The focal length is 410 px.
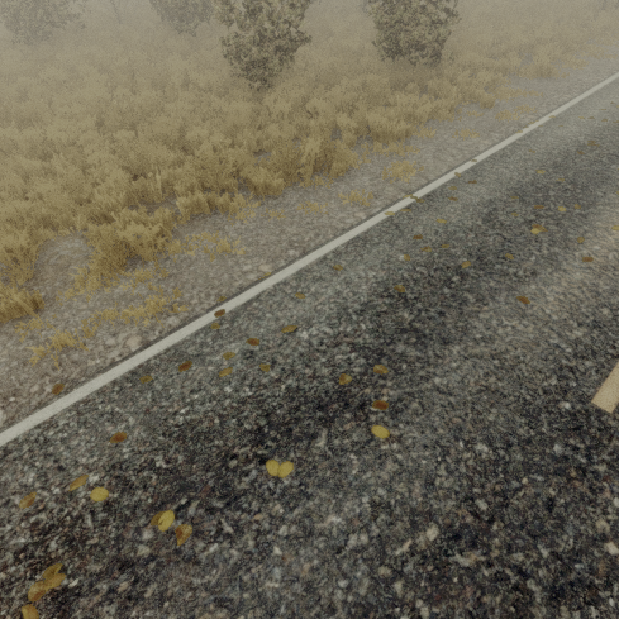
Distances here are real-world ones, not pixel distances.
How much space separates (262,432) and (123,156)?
24.6ft

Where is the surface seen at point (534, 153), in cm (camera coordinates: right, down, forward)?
(421, -288, 781)

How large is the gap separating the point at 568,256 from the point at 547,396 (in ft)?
8.10

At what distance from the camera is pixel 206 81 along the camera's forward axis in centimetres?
1104

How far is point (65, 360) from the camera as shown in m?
4.54

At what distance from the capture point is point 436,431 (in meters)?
3.54

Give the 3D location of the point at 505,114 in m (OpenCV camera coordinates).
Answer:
(4.46, -4.40, 9.53)

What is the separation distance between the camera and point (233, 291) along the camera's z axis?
17.4ft

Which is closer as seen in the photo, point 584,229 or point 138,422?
point 138,422

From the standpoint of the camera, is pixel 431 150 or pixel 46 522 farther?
pixel 431 150

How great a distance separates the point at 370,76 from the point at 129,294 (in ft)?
28.7

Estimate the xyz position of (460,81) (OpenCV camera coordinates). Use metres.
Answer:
(3.91, -5.90, 10.94)

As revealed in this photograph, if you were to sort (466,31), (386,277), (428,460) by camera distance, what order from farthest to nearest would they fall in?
(466,31), (386,277), (428,460)

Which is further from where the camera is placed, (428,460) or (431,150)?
(431,150)

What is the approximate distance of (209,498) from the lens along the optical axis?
10.3 ft

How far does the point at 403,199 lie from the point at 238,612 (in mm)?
6011

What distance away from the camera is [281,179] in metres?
6.99

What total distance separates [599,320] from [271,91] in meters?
9.13

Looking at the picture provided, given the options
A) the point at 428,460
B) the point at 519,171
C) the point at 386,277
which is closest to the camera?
the point at 428,460

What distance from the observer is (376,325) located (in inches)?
179

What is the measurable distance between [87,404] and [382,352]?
9.86 ft

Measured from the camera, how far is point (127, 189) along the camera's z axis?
7.02m

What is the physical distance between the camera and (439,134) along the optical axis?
9075 millimetres
